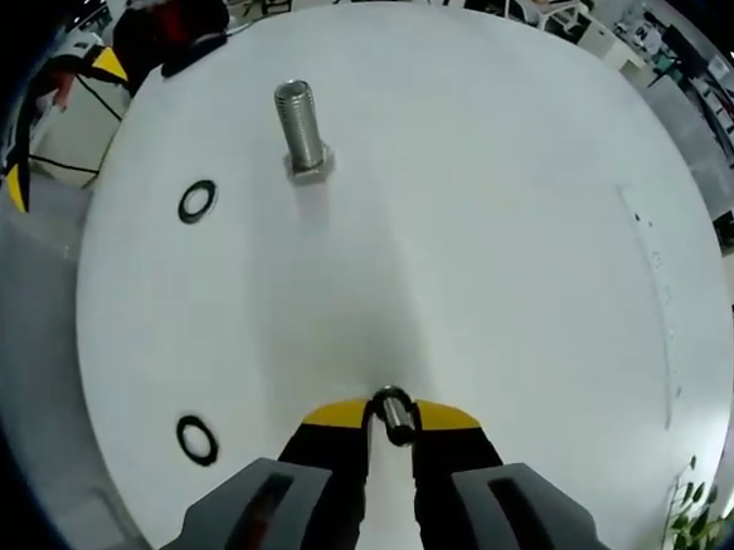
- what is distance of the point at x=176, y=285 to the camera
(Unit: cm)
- The depth is 14.6 cm.
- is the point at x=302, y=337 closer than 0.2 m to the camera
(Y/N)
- Y.
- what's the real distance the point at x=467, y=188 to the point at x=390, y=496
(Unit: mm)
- Roughly 202 mm in a straight line.
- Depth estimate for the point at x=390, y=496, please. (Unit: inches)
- Somewhere near 4.5 in.
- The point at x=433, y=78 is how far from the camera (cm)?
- Somewhere near 20.2 cm.
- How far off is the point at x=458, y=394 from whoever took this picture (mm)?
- 132 mm.
